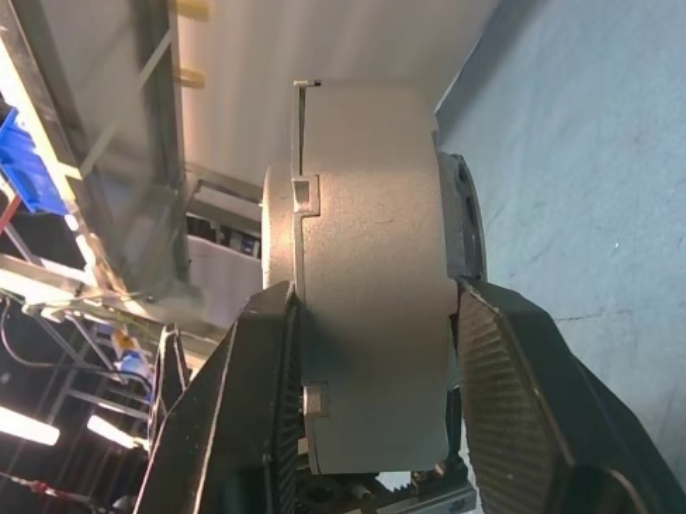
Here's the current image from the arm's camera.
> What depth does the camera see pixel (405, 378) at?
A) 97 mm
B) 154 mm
A
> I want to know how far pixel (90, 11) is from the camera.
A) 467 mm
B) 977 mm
A
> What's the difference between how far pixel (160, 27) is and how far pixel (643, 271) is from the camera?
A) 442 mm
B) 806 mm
A
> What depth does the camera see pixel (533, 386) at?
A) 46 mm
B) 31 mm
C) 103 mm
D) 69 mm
D
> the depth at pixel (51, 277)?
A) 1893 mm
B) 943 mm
B
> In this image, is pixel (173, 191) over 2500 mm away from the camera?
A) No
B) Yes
A
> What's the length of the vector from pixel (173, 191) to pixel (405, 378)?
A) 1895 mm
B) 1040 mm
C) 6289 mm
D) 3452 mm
B
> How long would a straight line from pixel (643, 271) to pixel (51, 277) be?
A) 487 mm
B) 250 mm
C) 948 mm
C
